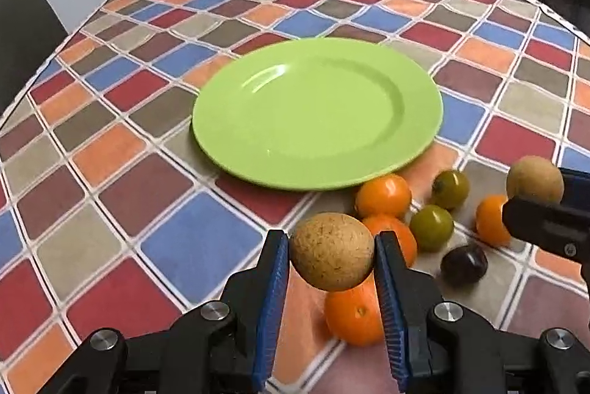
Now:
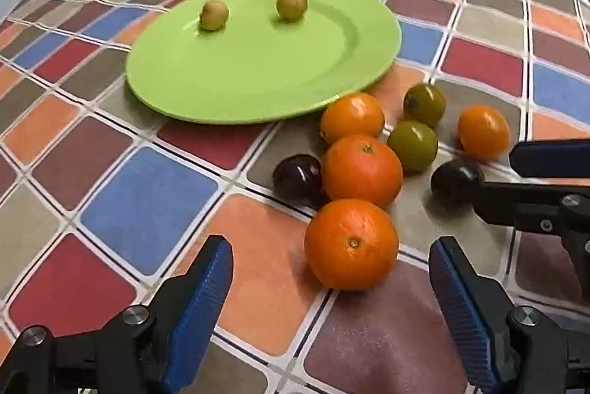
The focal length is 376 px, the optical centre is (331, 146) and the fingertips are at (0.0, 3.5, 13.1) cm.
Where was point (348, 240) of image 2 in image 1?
[357, 308]
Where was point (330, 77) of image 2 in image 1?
[373, 151]
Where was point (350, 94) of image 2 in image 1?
[386, 174]
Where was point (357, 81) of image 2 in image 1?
[395, 158]
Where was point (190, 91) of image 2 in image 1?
[247, 146]
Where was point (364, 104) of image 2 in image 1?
[395, 186]
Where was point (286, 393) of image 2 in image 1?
out of view
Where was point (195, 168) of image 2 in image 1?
[245, 220]
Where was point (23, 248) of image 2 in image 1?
[84, 261]
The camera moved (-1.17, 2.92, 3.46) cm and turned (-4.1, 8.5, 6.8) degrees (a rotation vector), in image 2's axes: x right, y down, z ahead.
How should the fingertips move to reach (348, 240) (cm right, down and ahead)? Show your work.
In image 1: (357, 308)
Lens distortion: too large to triangulate
Estimated depth ~ 14.4 cm
Right of the camera = (x - centre x) * depth / focal length = (348 - 331) * 14.4 / 376 = 0.7 cm
Down from the camera = (y - centre y) * depth / focal length = (240 - 146) * 14.4 / 376 = 3.6 cm
Offset = (right, down, depth) - fingertips = (0.7, 3.6, 14.4) - (0.0, 3.5, 13.1) = (0.7, 0.1, 1.3) cm
Between the fingers? maybe
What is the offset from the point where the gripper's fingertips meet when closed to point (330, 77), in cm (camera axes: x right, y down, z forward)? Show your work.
In image 1: (373, 151)
Lens distortion: small
Without the rotation = (373, 151) rotated by (4.1, -8.5, -6.8) degrees = (316, 122)
Shift in y = 122 - 77 = 45 px
Pixels from centre = 122 - 146 = -24 px
Depth = (focal length * move down - pixels from centre * move ahead) / shift = (376 * 2.92 - (-24) * 3.46) / 45 = (1097.92 - (-83.04)) / 45 = 1180.96 / 45 = 26.2 cm
Right of the camera = (x - centre x) * depth / focal length = (330 - 331) * 26.2 / 376 = -0.1 cm
Down from the camera = (y - centre y) * depth / focal length = (77 - 146) * 26.2 / 376 = -4.8 cm
Offset = (right, down, depth) - fingertips = (-0.1, -4.8, 26.2) - (0.0, 3.5, 13.1) = (-0.1, -8.3, 13.1) cm
Between the fingers? no
